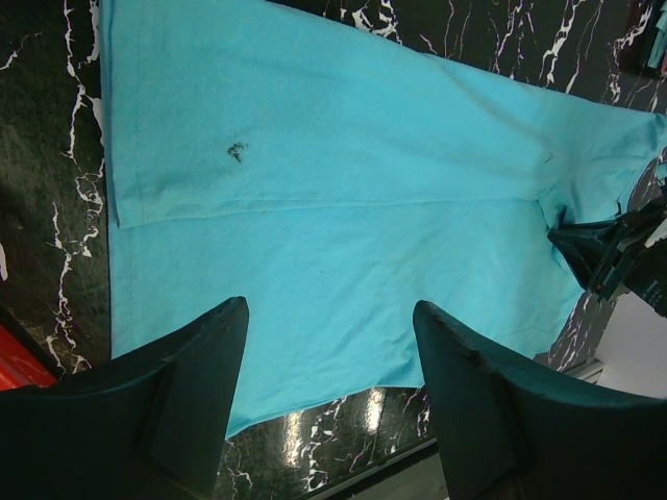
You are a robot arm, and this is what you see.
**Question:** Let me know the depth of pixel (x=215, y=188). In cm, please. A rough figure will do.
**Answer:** About 24 cm from the camera.

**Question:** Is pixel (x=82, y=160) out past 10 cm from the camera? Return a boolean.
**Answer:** True

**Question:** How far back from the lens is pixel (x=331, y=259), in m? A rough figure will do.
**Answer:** Roughly 0.31 m from the viewpoint.

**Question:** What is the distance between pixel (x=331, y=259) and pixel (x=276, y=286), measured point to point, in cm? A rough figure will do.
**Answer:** Looks like 5 cm.

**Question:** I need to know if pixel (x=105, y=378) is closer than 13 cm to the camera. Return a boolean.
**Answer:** True

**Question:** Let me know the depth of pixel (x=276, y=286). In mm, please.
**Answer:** Close to 297 mm.

